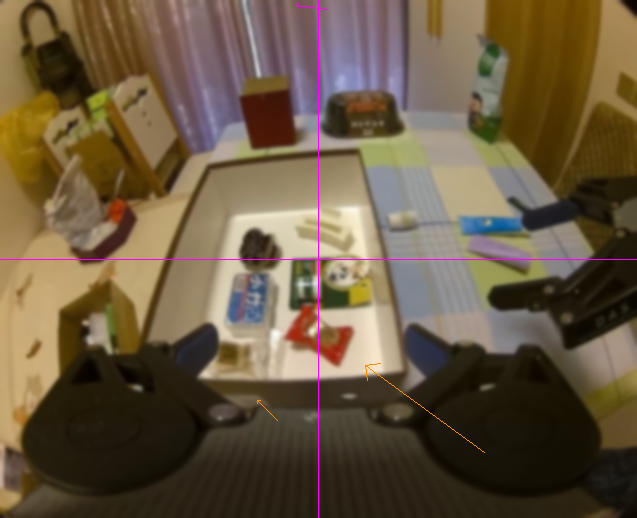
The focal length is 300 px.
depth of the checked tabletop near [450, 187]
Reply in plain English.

The depth is 533 mm.

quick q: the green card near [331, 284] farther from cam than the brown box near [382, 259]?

yes

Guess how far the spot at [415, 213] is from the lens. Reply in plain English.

That's 460 mm.

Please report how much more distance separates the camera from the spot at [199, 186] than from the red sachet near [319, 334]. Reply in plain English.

About 83 mm further away.

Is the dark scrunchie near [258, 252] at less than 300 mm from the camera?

no

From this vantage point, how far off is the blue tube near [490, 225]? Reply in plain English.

Estimated at 439 mm.

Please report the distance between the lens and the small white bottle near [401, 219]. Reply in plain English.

459 mm.

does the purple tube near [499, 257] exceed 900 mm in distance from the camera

no

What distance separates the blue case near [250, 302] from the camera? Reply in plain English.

Its depth is about 371 mm.

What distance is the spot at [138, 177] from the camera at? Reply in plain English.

Approximately 1053 mm.

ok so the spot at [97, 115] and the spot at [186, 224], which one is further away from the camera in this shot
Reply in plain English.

The spot at [97, 115] is further.

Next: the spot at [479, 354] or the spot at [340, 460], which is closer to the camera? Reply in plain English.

The spot at [340, 460].

